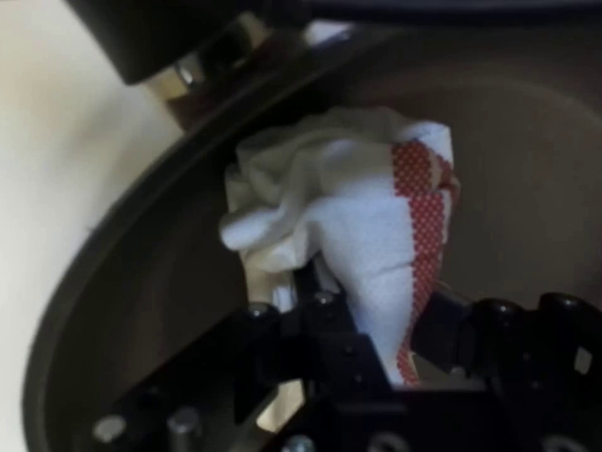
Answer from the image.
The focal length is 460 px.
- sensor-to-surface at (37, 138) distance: 15 cm
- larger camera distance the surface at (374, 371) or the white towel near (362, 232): the white towel near (362, 232)
